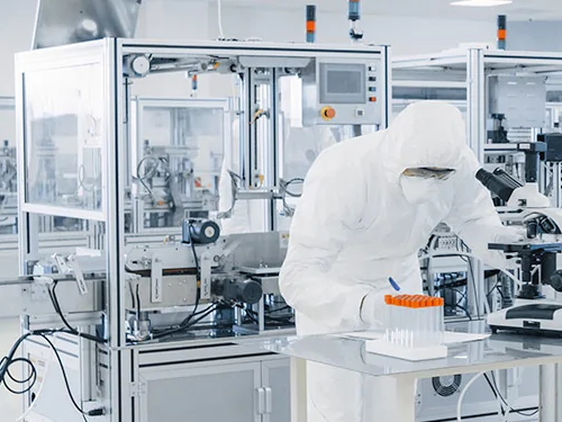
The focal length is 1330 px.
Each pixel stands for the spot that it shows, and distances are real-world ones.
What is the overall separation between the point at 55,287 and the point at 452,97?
267 centimetres

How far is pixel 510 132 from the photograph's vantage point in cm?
510

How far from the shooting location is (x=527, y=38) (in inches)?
495

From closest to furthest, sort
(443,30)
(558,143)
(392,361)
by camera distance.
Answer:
(392,361) → (558,143) → (443,30)

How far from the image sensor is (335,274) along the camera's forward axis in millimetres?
3404

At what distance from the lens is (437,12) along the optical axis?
1162 centimetres

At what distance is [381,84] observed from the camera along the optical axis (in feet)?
14.4

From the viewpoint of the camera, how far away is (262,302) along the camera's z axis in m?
4.28

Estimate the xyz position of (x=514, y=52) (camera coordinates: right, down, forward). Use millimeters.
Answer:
(839, -570, 4729)

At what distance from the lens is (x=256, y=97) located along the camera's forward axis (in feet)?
14.4

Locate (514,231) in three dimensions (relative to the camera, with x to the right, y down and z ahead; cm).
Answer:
(51, 4, 285)

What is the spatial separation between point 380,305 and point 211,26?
25.4 ft

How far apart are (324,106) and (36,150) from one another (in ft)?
3.54

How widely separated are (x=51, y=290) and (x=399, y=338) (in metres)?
1.71

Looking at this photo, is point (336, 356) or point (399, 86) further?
point (399, 86)

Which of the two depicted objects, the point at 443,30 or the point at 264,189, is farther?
the point at 443,30

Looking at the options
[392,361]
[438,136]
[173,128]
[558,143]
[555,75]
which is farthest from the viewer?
[173,128]

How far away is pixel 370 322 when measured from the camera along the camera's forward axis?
115 inches

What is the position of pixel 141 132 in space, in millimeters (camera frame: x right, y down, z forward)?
(-871, -492, 8346)

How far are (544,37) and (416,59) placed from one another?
7.97 metres

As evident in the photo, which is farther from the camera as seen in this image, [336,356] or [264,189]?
[264,189]

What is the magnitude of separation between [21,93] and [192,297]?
3.63ft

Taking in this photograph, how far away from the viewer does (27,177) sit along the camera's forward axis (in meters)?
4.74
